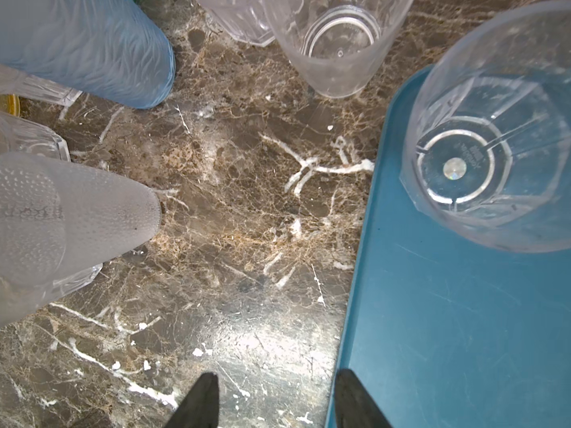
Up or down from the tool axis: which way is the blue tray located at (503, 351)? down
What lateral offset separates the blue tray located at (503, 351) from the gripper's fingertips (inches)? 6.2 in to the right
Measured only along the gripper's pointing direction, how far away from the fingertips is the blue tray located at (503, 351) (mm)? 72 mm
